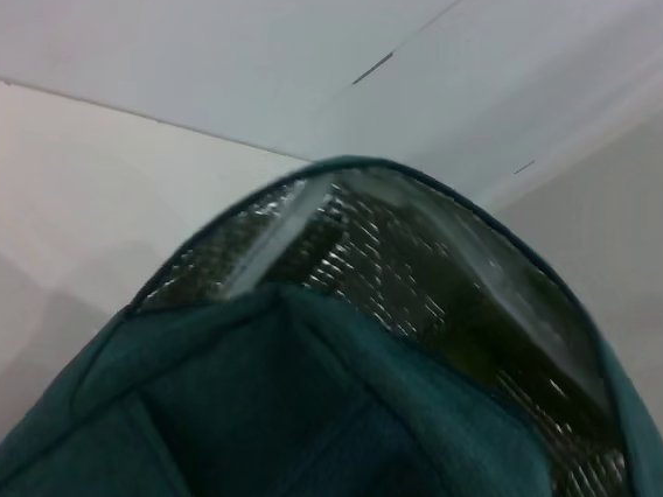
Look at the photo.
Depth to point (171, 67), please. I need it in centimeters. About 47.2 centimeters.
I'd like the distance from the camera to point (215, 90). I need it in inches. About 20.7 inches.
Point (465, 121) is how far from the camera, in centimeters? About 87.5 centimeters.
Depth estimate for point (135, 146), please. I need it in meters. About 0.486 meters.
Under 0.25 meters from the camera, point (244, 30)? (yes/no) No.
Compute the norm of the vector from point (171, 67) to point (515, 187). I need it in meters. About 1.054 meters.
